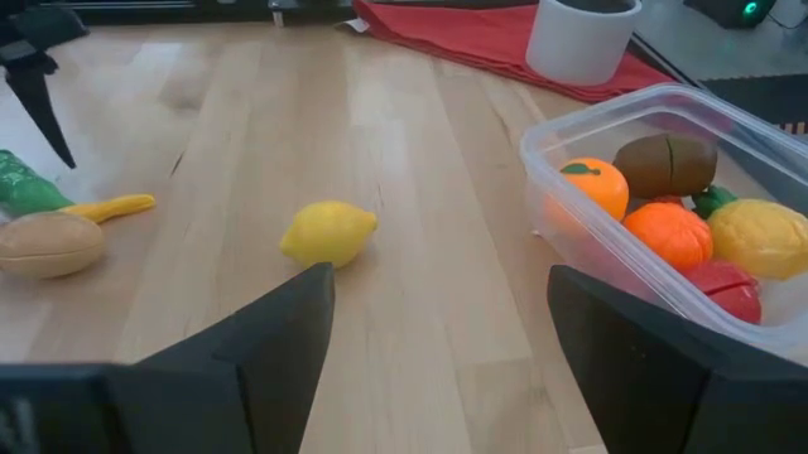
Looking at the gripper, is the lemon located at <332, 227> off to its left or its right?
Left
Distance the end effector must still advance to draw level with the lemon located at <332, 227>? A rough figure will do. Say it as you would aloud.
One hundred thirty-seven millimetres
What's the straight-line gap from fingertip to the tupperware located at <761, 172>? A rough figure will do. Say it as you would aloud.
Three hundred one millimetres
